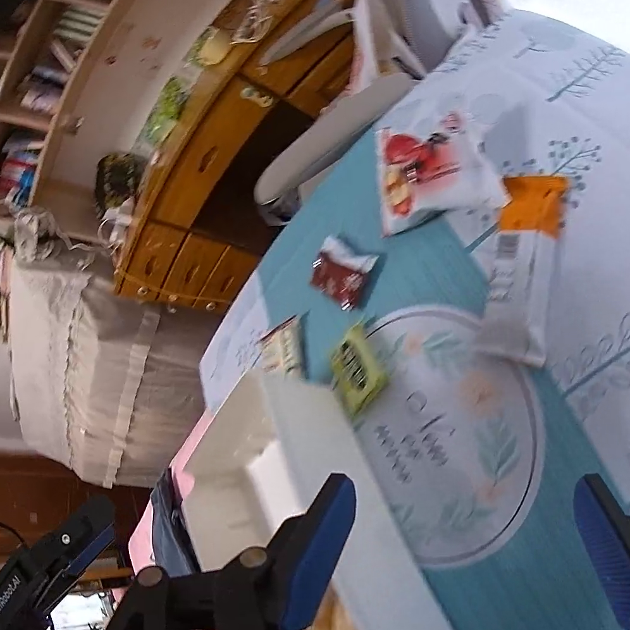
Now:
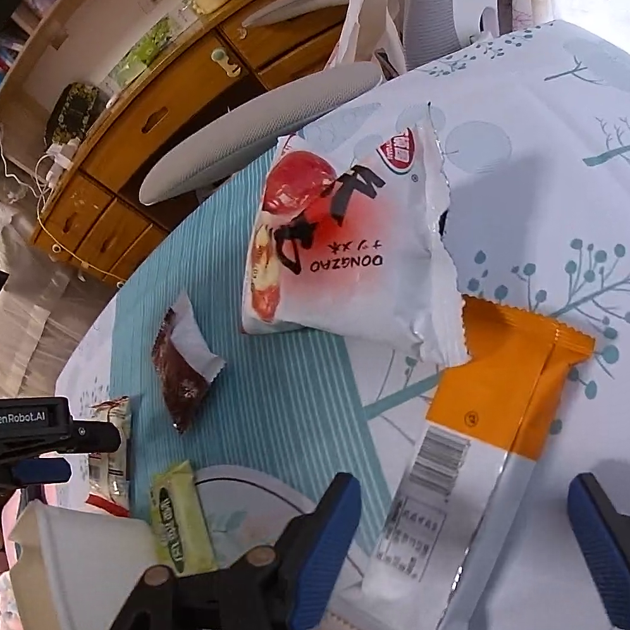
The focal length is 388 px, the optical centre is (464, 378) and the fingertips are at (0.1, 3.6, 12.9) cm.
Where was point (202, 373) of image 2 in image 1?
[361, 269]
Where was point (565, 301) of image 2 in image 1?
[552, 170]
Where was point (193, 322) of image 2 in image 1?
[345, 247]
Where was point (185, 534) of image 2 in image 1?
[366, 361]
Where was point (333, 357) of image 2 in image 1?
[442, 228]
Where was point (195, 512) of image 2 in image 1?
[369, 351]
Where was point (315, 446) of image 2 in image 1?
[443, 276]
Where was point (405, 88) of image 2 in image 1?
[432, 85]
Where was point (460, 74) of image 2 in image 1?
[464, 68]
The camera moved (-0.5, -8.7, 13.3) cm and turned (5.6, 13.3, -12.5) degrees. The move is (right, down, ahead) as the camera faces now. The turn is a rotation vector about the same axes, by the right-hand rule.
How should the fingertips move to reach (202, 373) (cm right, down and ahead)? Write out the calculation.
In image 1: (361, 269)
Lens distortion: too large to triangulate
Depth ~ 16.6 cm
Right of the camera ~ -13.5 cm
Down from the camera ~ -0.2 cm
Offset = (right, down, depth) - fingertips = (-13.5, -0.2, 16.6) - (0.1, 3.6, 12.9) = (-13.6, -3.8, 3.7) cm
If I closed now, would that point be between the fingertips? no
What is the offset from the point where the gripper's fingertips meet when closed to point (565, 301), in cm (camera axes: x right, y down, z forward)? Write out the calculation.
In image 1: (552, 170)
Lens distortion: too large to triangulate
Depth ~ 14.3 cm
Right of the camera = (x - centre x) * depth / focal length = (565 - 464) * 14.3 / 388 = 3.7 cm
Down from the camera = (y - centre y) * depth / focal length = (301 - 378) * 14.3 / 388 = -2.8 cm
Offset = (right, down, depth) - fingertips = (3.7, -2.8, 14.3) - (0.1, 3.6, 12.9) = (3.6, -6.4, 1.4) cm
If I closed now, would that point be between the fingertips? no
